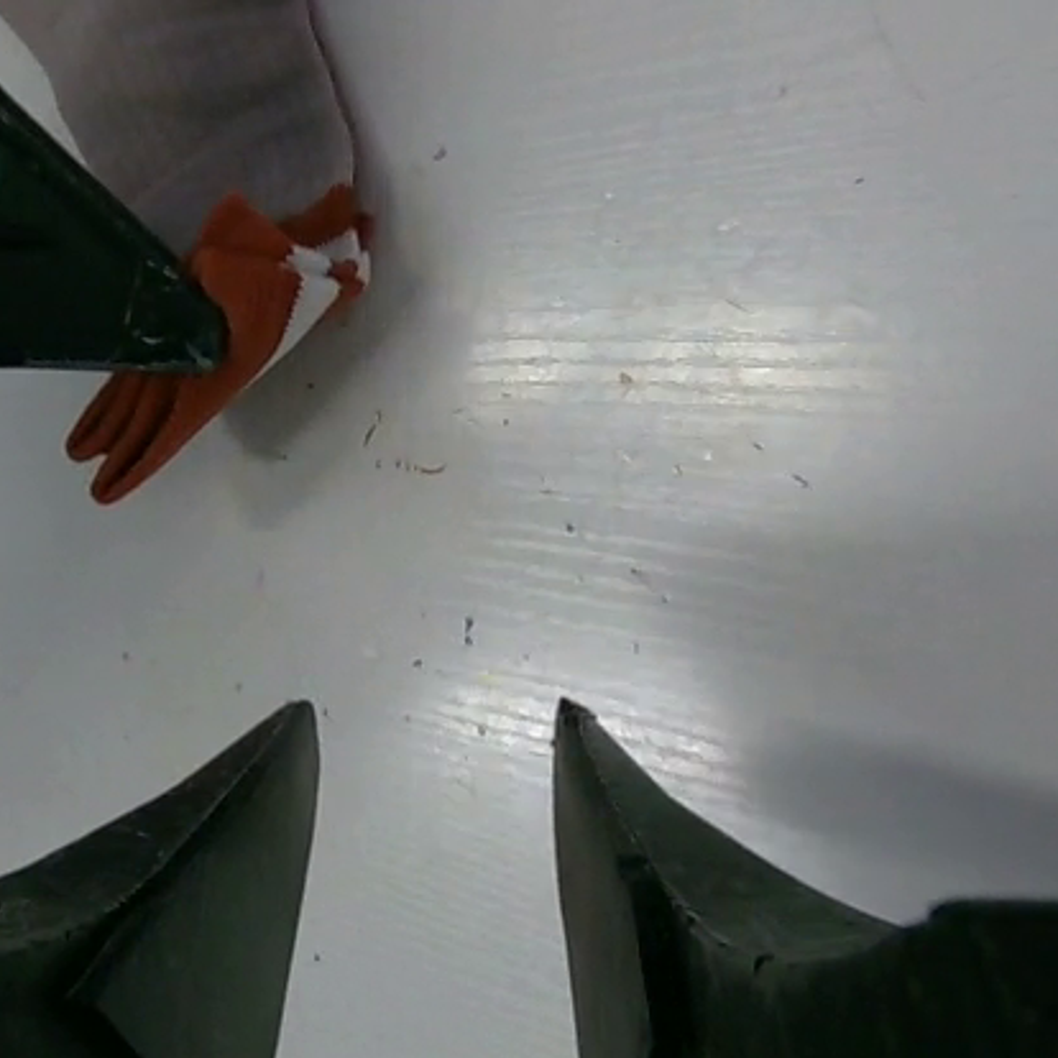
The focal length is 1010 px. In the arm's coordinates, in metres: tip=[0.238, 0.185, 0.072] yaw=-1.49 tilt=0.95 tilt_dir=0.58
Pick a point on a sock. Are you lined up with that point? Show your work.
Sock: pixel (200, 103)
Going straight down, the gripper lands at: (626, 679)
Gap right in the image ≈ -0.113 m
Gap up in the image ≈ 0.135 m
Image right, in the arm's axes = (cos(yaw), sin(yaw)) = (cos(-1.49), sin(-1.49)) = (0.081, -0.997)
Image up, in the arm's axes = (-sin(yaw), cos(yaw)) = (0.997, 0.081)
Move = gap right * image right + gap up * image up = -0.113 * (0.081, -0.997) + 0.135 * (0.997, 0.081) = (0.125, 0.124) m
Target = tip + move = (0.238, 0.185) + (0.125, 0.124) = (0.363, 0.309) m
Length of the move = sqrt(0.125^2 + 0.124^2) = 0.176 m
Lined up (within 0.02 m)? 0.176 >= 0.02, so no
